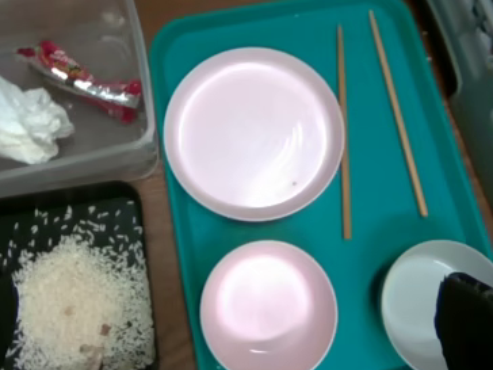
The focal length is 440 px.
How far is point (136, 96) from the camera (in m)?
0.446
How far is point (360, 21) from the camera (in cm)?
51.1
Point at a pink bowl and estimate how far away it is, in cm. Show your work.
Pixel: (268, 301)
Edges: (201, 308), (336, 308)
Size in pixels = 336 - 201 = 135 px
Real size ~ 12.0 cm
Distance = focal length * real size / size in pixels = 440 * 12.0 / 135 = 39.1 cm
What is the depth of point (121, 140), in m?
0.465
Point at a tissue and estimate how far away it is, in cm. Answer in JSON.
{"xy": [6, 121], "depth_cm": 43.0}
